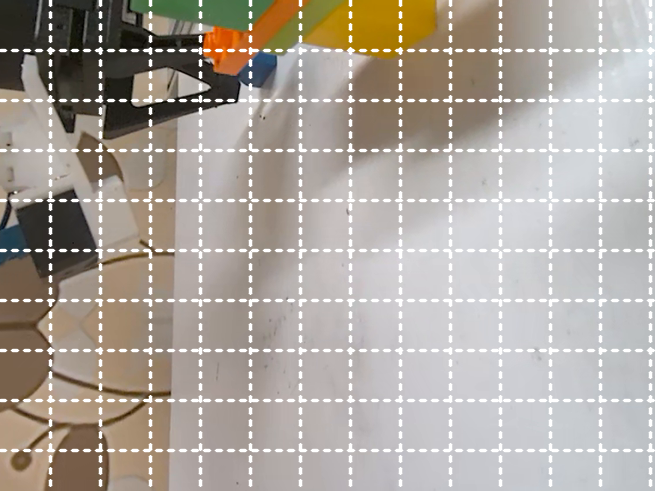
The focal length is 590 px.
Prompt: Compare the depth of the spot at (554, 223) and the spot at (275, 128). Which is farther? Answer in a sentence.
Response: Out of the spot at (554, 223) and the spot at (275, 128), the one further from the camera is the spot at (275, 128).

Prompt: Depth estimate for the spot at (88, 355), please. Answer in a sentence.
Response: From the lens, the spot at (88, 355) is about 25.2 inches away.

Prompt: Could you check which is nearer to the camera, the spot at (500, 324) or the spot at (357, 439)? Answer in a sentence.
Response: Weighing the spot at (500, 324) against the spot at (357, 439) for camera distance, the nearer is the spot at (500, 324).

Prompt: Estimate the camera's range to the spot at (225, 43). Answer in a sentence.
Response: The distance between the lens and the spot at (225, 43) is 8.1 inches.

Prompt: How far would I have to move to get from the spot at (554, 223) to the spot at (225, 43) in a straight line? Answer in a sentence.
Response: distance from the spot at (554, 223) to the spot at (225, 43) is roughly 5.1 inches

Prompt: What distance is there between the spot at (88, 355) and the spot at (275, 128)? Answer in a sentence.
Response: The spot at (88, 355) and the spot at (275, 128) sit about 16.1 inches from each other.

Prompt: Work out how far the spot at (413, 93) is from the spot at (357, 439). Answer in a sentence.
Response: As the crow flies, the spot at (413, 93) to the spot at (357, 439) is 4.8 inches.

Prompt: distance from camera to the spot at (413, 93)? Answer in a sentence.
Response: The camera sees the spot at (413, 93) at a depth of 7.9 inches.

